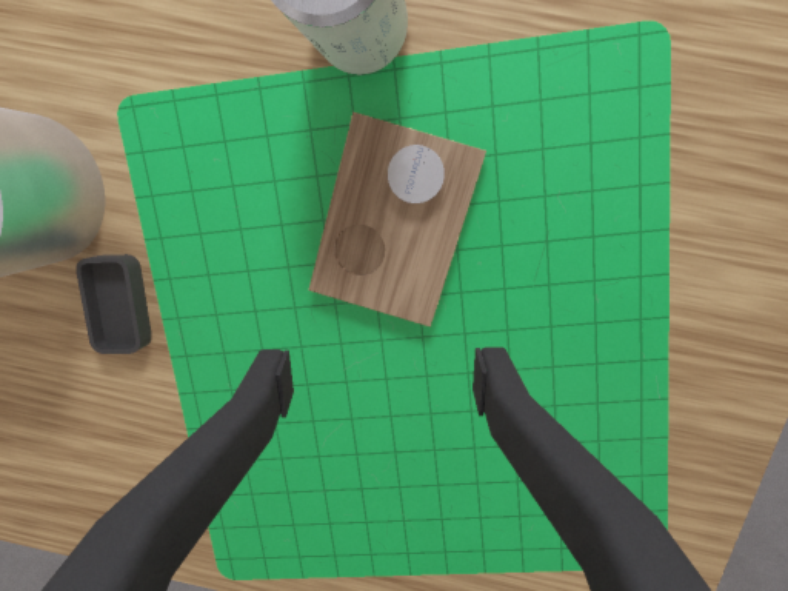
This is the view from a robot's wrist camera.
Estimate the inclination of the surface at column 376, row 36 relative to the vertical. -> about 0 degrees
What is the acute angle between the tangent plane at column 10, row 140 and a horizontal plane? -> about 88 degrees
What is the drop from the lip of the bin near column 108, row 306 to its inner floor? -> about 0.5 inches
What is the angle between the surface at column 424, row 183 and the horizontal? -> about 0 degrees
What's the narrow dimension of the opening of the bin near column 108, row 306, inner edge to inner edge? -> about 1.4 inches
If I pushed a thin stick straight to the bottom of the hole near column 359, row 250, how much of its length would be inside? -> about 0.2 inches
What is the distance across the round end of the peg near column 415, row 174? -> about 1.5 inches
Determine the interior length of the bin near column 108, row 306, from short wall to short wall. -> about 2.8 inches
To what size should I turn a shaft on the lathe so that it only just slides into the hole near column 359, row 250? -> about 1.5 inches
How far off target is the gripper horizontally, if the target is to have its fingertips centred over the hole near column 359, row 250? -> about 1.6 inches
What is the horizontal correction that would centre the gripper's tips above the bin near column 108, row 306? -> about 9.5 inches
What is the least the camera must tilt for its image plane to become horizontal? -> about 14 degrees
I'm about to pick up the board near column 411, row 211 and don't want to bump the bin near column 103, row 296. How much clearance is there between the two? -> about 5.5 inches
